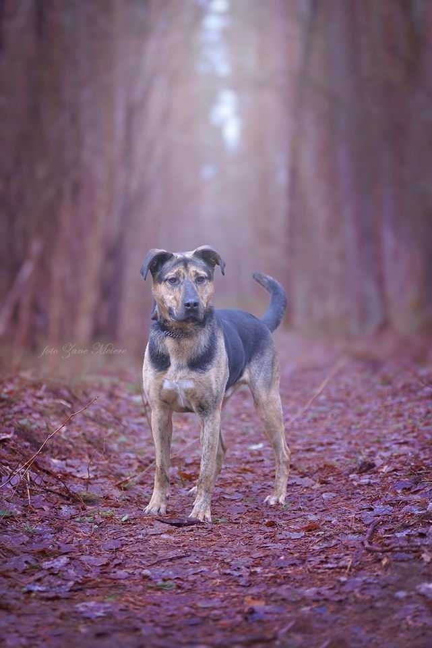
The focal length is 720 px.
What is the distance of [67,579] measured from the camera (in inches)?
166

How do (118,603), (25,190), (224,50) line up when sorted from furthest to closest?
(224,50) > (25,190) > (118,603)

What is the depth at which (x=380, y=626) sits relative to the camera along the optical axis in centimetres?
349

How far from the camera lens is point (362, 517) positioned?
207 inches

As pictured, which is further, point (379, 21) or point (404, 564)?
point (379, 21)

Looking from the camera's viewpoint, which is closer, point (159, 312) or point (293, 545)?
point (293, 545)

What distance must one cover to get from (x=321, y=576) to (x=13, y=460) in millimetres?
2944

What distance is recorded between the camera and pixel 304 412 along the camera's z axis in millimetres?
10031

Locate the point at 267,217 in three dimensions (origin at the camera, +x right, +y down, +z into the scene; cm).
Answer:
(237, -494, 3328)

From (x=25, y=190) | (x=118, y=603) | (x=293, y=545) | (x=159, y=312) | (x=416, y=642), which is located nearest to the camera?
(x=416, y=642)

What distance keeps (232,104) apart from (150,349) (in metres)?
36.3

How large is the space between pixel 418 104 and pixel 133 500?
1508cm

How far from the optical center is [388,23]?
19906 mm

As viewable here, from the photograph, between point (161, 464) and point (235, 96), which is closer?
point (161, 464)

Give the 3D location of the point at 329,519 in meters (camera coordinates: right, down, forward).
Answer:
(0.85, 1.46, 5.38)

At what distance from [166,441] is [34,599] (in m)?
2.11

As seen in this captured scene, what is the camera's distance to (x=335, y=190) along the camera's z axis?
25219 mm

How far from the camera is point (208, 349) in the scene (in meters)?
5.70

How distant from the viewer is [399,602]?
12.2ft

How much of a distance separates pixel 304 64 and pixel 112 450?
62.1 ft

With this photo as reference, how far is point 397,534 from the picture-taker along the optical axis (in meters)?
4.65

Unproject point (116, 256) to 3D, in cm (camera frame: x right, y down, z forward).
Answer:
(-219, -148, 1588)

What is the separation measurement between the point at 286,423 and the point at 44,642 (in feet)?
20.2
